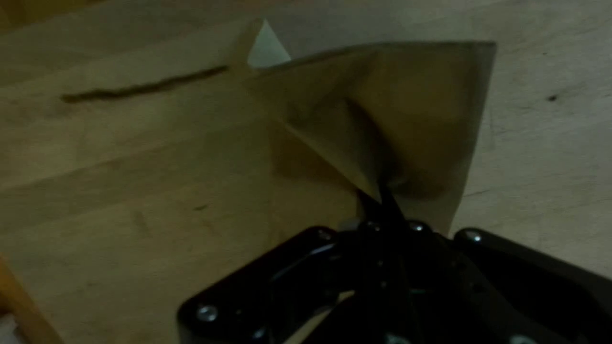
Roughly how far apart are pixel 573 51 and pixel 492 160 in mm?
61

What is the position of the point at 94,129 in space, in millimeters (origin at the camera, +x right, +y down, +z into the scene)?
(-106, -22, 176)

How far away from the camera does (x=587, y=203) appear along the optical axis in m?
0.20

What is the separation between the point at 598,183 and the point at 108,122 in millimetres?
260

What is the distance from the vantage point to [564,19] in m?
0.16

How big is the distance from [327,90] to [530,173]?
0.12 m

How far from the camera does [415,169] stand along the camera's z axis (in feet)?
0.53

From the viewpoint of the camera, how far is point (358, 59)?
0.469ft

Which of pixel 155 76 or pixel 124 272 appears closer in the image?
pixel 155 76

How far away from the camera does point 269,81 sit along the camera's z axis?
0.15 meters

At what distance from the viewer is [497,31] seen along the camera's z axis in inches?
6.38

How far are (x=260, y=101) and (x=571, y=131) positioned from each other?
6.23 inches

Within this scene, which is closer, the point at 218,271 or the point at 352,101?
the point at 352,101

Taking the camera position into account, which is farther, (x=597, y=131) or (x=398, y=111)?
(x=597, y=131)

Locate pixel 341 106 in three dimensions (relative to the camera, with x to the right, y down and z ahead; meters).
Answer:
(0.015, -0.029, 0.151)

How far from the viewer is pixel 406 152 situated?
0.16 metres

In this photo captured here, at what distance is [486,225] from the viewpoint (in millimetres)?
200

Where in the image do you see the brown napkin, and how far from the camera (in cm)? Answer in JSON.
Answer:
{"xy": [431, 105], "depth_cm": 14.8}
